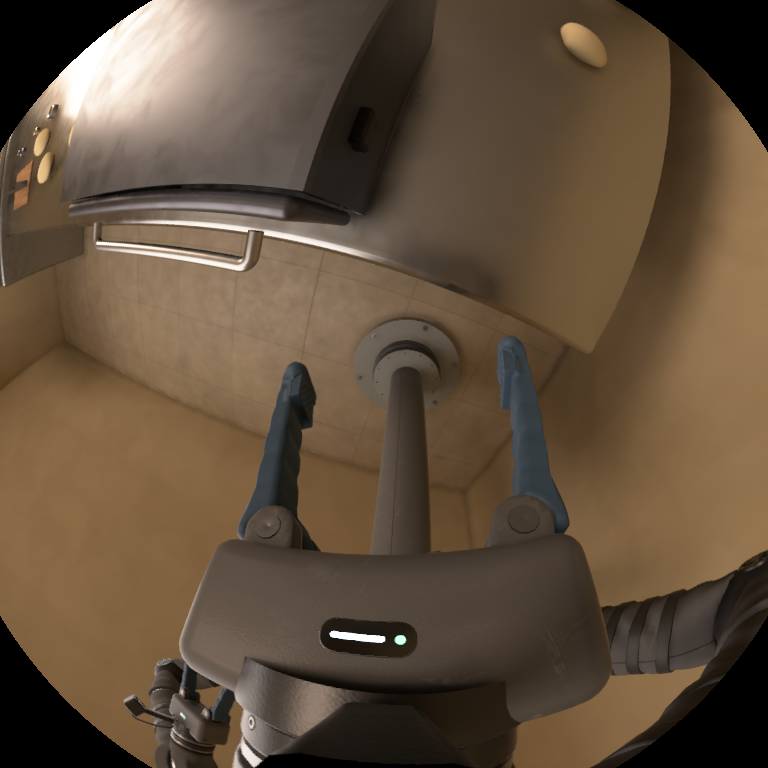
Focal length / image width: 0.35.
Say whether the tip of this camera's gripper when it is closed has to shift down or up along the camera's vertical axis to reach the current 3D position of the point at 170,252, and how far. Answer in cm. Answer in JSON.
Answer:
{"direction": "up", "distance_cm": 13.1}

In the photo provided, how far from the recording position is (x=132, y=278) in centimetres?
118.1

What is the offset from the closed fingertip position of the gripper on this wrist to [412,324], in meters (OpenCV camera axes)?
(0.120, -0.266, 1.053)

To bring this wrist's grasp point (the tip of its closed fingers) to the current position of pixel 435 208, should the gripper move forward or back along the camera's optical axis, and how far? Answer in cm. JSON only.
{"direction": "forward", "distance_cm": 19.1}

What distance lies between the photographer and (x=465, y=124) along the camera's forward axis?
27.9 centimetres

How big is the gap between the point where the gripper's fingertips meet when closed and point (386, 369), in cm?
108.2

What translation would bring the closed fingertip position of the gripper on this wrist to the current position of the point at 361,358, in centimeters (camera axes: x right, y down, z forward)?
(-12.4, -11.7, 116.6)

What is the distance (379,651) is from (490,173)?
51.7cm

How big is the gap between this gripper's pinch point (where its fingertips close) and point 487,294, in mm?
342

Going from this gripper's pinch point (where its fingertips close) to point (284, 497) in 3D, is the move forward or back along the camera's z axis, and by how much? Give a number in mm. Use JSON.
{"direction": "back", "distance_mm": 83}

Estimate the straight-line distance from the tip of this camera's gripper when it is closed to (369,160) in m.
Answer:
0.285

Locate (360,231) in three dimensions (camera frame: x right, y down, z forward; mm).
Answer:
(-39, -252, 397)

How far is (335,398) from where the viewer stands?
1.541m

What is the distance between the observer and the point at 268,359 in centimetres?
144.0

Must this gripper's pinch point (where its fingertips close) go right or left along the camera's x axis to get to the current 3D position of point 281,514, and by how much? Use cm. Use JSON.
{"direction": "left", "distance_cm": 4.5}

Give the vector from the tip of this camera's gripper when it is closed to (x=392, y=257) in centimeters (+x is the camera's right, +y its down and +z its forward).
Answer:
(0.2, -20.0, 24.1)

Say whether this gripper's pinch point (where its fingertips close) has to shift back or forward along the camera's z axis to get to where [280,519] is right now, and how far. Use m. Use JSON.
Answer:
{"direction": "back", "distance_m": 0.102}

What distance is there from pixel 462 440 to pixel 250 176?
168.9 centimetres

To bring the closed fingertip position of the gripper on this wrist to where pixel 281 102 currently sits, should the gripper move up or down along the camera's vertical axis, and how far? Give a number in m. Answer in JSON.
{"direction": "up", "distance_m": 0.186}

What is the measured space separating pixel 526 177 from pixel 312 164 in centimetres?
39.1
